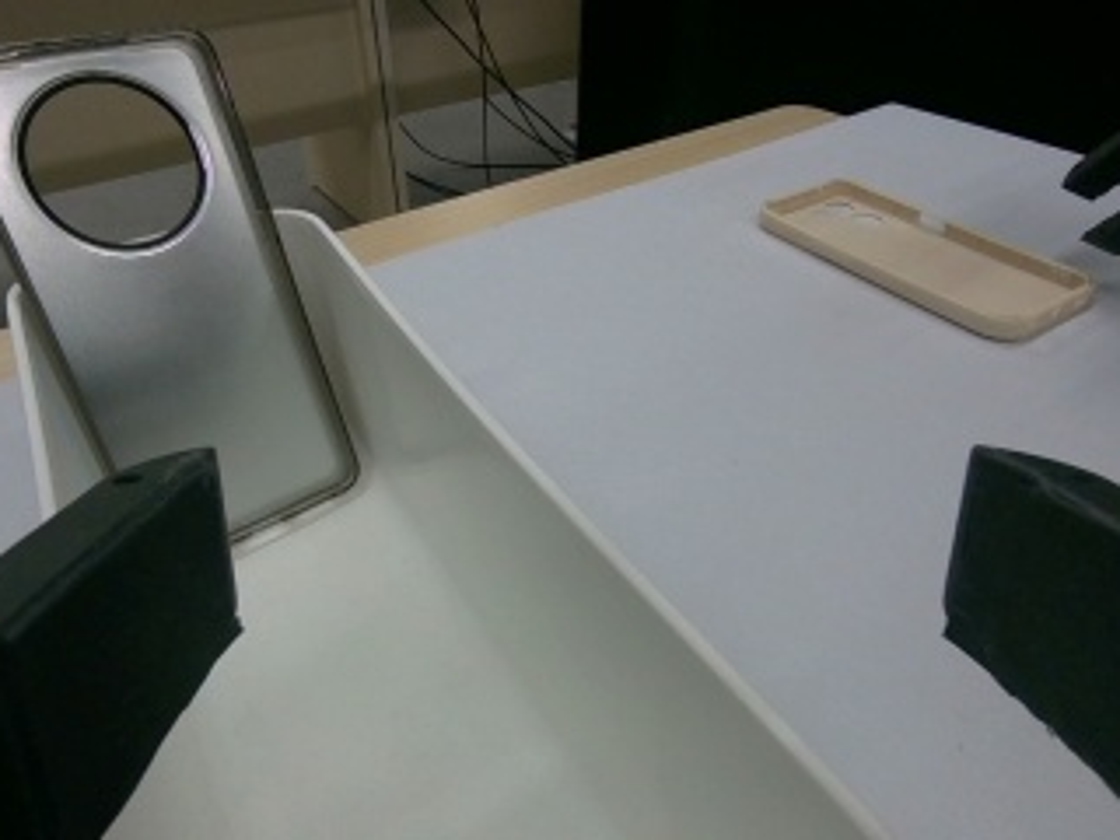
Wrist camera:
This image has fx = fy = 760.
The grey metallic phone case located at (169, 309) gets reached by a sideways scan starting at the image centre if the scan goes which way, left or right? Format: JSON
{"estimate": "left"}
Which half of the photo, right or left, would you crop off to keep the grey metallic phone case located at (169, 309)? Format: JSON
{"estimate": "right"}
